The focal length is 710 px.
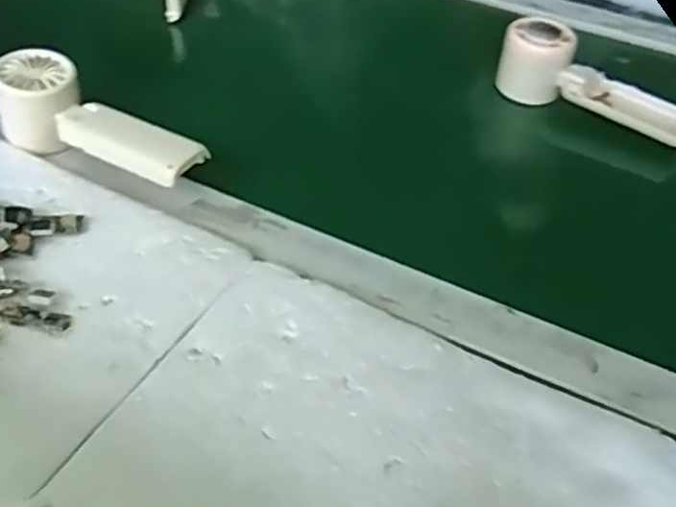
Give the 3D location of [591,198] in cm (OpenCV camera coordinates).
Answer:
(31.0, -6.8, 86.4)

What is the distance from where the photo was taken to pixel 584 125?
1.975ft

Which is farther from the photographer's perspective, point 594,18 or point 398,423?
point 594,18

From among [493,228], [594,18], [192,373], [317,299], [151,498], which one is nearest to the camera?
[151,498]

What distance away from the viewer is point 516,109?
61.1 cm

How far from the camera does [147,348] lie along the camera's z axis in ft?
1.27

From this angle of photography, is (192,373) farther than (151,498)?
Yes

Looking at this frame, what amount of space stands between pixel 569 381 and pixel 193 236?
0.793 ft

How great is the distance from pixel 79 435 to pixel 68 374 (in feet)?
0.12

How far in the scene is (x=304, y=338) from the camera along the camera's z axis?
39.3 centimetres

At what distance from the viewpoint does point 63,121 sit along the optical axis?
49.2cm

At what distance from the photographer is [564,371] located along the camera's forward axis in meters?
0.39

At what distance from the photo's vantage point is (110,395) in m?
0.36

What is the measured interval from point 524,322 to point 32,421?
10.86 inches

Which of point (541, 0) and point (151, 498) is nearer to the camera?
point (151, 498)

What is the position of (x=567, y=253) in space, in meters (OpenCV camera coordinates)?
(0.285, 0.001, 0.872)

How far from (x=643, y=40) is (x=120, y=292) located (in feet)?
1.81

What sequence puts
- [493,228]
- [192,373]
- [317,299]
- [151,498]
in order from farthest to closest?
[493,228] > [317,299] > [192,373] > [151,498]

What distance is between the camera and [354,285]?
43.7cm

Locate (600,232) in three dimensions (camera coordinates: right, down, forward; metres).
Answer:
(0.320, -0.025, 0.858)

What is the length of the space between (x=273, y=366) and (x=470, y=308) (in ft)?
0.41

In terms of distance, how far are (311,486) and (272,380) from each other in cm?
6.2

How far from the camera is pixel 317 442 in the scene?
34.8 centimetres
